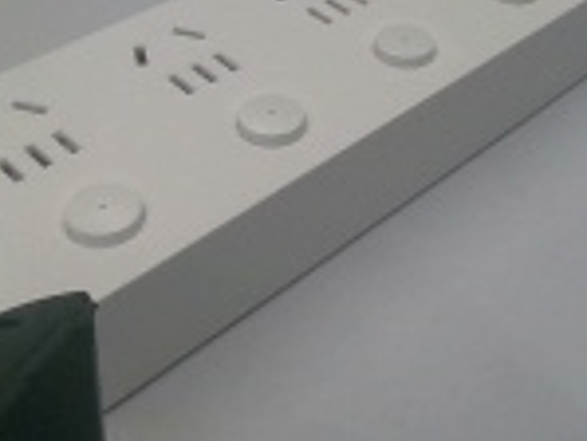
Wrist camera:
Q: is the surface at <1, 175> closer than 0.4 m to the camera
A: yes
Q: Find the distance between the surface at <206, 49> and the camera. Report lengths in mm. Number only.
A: 201
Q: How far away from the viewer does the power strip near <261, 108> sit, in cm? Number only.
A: 18.5
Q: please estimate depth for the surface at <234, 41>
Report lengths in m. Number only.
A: 0.203
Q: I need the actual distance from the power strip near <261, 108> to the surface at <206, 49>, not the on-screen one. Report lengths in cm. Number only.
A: 2.6
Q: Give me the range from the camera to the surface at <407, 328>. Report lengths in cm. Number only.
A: 18.6
